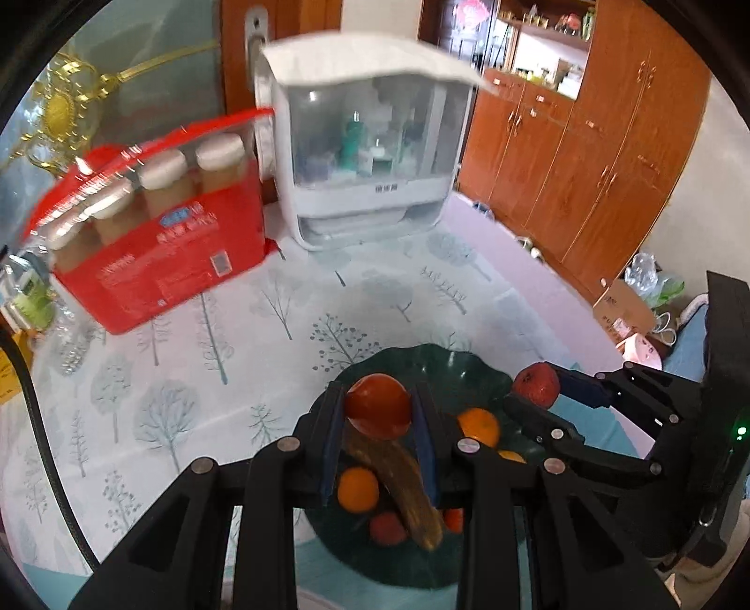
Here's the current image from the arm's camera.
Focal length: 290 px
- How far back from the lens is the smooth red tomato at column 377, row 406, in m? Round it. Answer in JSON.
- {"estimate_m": 0.11}
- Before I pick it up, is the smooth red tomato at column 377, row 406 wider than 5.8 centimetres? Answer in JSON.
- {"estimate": false}
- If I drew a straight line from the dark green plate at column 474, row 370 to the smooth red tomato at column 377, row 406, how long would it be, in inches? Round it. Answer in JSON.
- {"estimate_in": 8}
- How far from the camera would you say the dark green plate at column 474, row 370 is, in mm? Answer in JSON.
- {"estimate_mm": 288}
